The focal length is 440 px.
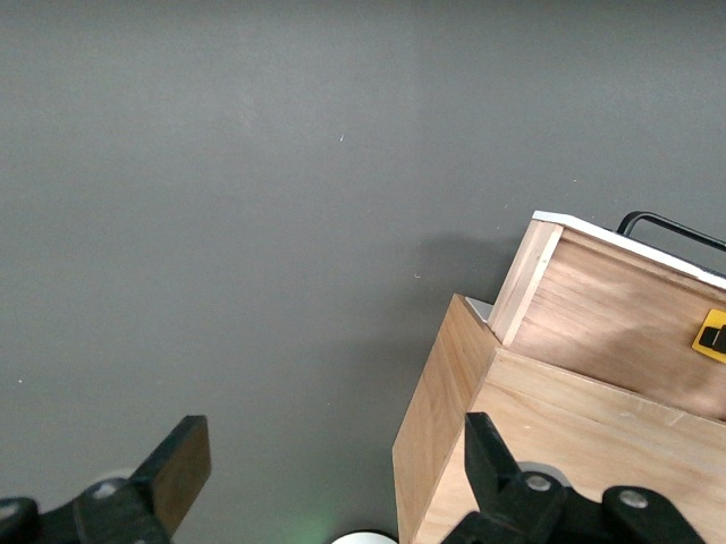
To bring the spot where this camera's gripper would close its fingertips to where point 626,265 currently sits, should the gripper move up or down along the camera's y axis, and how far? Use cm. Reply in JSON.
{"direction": "up", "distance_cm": 7.3}

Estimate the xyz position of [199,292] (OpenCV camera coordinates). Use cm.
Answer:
(-23.2, 2.2, 60.8)

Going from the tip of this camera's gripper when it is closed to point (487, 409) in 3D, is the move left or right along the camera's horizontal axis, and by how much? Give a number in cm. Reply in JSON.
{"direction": "right", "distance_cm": 12.3}

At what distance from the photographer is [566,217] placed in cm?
39.3

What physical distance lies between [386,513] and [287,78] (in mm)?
648

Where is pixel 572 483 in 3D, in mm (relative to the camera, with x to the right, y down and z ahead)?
(200, 201, 424)

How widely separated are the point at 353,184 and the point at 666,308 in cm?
37.8

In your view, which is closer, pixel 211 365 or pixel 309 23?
pixel 309 23

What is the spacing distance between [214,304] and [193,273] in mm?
51

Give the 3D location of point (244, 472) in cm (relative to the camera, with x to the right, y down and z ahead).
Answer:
(-18.8, 30.1, 67.3)

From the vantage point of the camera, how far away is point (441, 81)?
0.542 meters

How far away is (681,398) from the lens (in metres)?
0.458

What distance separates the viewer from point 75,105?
0.554 meters

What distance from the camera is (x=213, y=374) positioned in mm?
636

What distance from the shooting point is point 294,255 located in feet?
1.949

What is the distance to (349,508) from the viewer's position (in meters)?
0.685

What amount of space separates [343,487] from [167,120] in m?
0.581

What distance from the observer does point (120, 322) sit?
619mm

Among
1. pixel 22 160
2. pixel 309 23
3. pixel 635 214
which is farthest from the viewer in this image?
pixel 22 160

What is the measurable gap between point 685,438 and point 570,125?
0.375 meters

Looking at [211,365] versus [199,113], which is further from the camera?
[211,365]

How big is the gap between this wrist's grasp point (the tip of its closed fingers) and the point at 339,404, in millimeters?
496

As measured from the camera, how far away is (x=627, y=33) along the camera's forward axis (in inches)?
20.76

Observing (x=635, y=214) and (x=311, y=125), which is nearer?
(x=635, y=214)

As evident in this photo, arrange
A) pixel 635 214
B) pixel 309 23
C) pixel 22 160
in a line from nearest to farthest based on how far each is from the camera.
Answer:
pixel 635 214
pixel 309 23
pixel 22 160

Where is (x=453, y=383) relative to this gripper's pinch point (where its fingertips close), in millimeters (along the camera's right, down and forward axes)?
(105, 55, 318)

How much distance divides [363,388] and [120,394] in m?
0.360
